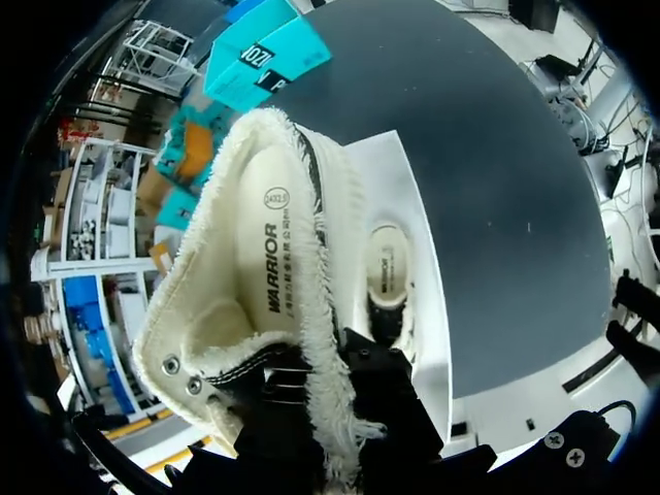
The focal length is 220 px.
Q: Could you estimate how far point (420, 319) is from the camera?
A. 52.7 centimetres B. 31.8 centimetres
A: B.
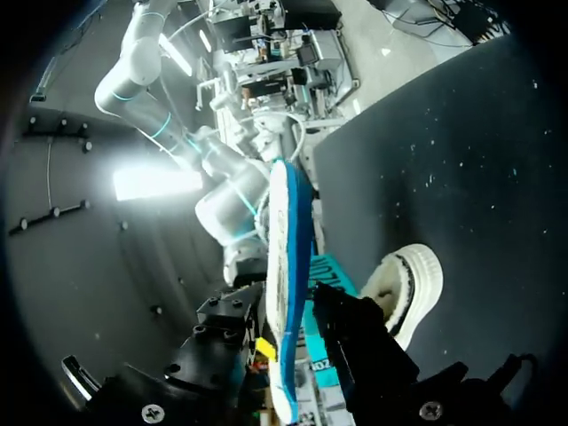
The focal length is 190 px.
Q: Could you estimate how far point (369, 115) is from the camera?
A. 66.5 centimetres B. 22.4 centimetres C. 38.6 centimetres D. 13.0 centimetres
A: B.
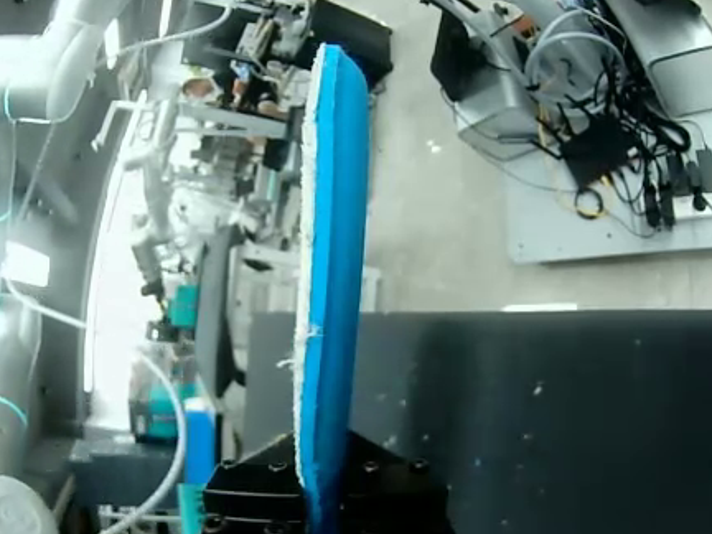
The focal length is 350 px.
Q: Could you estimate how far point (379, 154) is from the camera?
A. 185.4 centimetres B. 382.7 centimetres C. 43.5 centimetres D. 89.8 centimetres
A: A.
